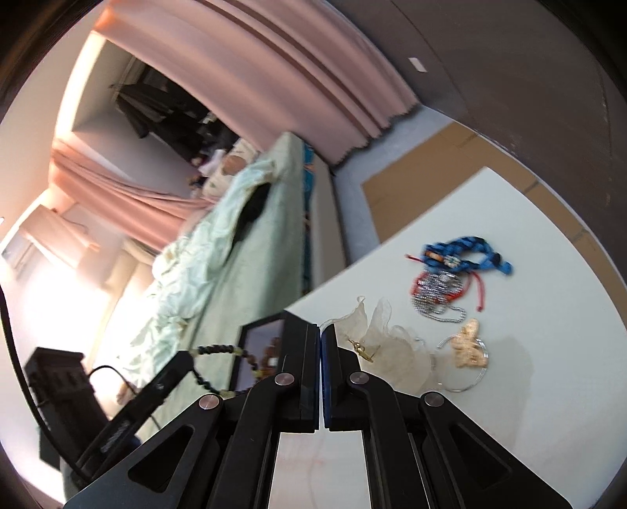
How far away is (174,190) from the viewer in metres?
1.910

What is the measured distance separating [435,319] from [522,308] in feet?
0.276

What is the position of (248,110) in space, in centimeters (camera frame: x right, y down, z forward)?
(-44.4, -103.6, 127.4)

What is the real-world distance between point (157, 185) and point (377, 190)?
1926mm

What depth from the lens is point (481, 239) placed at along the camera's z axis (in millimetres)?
187

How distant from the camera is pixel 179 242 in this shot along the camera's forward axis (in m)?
1.366

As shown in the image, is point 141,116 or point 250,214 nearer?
point 250,214

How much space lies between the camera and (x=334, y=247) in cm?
89.0

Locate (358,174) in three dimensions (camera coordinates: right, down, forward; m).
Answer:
(0.253, -0.577, 1.377)

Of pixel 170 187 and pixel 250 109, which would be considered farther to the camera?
pixel 170 187

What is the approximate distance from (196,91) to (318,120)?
848mm

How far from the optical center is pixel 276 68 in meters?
1.039

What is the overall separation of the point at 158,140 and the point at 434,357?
3013mm

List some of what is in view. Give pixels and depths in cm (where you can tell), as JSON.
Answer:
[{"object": "white table", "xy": [549, 255]}, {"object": "silver chain", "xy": [435, 297]}, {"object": "peach-coloured ornament", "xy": [468, 348], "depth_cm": 16.3}]

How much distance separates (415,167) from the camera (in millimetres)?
1024

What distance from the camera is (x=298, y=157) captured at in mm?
1145

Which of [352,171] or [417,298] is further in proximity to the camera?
[352,171]

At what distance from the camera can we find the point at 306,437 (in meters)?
0.229
